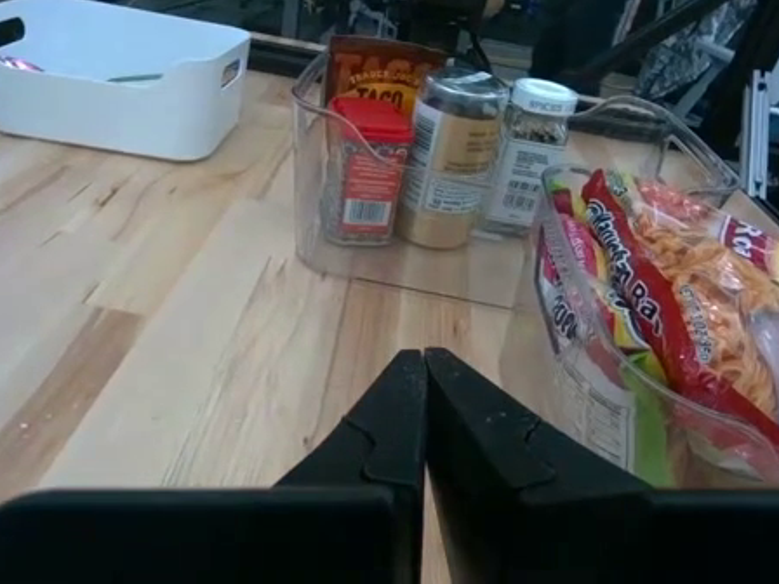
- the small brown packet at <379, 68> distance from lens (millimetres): 383
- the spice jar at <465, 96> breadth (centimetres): 5.3
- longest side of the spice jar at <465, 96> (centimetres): 11.8
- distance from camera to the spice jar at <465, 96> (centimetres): 34.5
